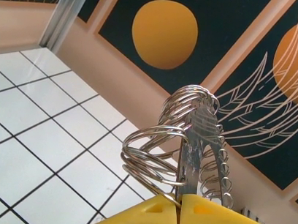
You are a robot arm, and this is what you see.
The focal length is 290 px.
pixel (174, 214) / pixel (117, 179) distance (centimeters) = 54
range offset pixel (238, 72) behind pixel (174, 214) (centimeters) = 62
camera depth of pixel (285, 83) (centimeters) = 67
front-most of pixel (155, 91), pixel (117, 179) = pixel (117, 179)
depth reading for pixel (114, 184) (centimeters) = 58
